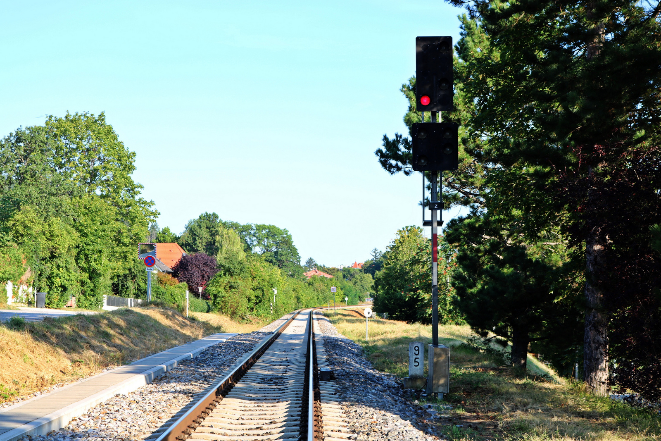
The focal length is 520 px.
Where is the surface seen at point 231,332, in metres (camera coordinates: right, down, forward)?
(-5.72, 6.50, 30.31)

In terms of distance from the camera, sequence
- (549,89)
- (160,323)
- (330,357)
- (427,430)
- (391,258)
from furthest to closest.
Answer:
(391,258)
(160,323)
(330,357)
(549,89)
(427,430)

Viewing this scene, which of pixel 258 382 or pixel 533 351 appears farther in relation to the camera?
pixel 533 351

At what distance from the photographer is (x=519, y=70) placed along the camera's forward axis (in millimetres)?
12508

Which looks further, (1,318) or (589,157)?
(1,318)

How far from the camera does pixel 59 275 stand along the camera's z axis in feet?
119

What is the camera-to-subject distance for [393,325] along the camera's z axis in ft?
121

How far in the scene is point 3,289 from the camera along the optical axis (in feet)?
101

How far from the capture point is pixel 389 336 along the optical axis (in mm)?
27078

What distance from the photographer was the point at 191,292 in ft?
225

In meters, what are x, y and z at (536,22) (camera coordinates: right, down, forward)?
(4.68, -4.49, 11.93)

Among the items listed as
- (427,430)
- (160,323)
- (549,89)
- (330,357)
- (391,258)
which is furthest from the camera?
(391,258)

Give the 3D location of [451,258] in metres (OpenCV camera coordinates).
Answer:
(8.26, 2.56, 35.72)

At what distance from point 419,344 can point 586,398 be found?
3.25 meters

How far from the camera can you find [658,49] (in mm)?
8453

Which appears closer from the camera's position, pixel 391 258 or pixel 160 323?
pixel 160 323

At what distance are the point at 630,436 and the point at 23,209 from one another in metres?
40.2

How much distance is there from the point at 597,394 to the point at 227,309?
37103 mm

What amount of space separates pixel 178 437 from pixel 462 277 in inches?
506

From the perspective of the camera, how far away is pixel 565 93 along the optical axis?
33.8 ft

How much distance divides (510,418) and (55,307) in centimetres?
3516

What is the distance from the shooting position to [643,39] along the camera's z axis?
864 cm

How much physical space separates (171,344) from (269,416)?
508 inches
